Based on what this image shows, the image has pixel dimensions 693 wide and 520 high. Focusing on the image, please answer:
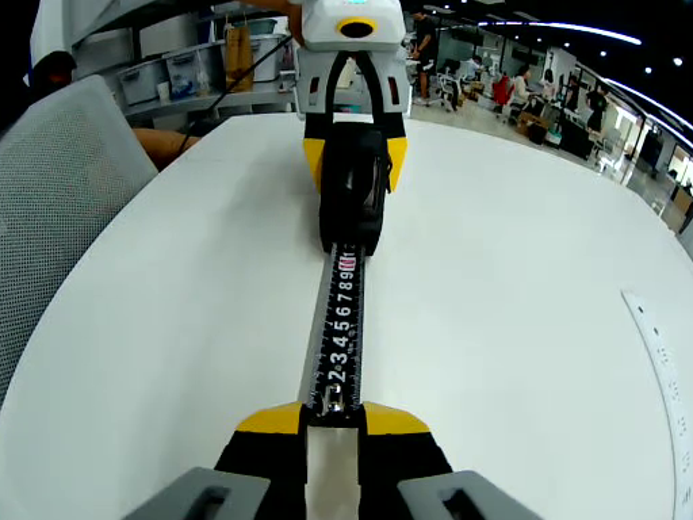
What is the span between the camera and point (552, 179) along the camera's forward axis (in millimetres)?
405

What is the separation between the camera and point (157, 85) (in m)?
1.00

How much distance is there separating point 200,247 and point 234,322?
88 millimetres

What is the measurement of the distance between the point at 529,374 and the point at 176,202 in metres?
0.35

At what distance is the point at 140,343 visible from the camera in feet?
0.47

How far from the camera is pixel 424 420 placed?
0.13 m

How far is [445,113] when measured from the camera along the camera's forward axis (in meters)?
3.55

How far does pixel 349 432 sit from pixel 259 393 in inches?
2.03

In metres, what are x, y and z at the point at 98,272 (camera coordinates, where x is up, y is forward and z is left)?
(-0.009, 0.185, 0.223)

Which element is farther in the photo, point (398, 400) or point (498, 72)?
point (498, 72)

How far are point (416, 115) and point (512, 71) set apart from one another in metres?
3.03

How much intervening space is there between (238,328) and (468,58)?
5.90 meters

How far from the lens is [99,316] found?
6.04 inches

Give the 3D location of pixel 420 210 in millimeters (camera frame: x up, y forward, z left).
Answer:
(49, 273, -73)

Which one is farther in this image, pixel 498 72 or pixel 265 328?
pixel 498 72

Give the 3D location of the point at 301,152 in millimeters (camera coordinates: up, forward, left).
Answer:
(147, 367, 61)

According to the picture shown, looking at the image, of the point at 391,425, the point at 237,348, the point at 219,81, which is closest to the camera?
the point at 391,425

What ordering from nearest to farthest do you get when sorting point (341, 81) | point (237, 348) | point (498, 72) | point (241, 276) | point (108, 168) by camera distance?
point (237, 348) → point (241, 276) → point (108, 168) → point (341, 81) → point (498, 72)

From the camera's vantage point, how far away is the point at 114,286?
0.18 m

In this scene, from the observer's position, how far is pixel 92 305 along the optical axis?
6.28 inches

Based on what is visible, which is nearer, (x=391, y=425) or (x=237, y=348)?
(x=391, y=425)

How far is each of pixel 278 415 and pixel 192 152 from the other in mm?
426

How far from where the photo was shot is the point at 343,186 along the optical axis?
18.7 centimetres
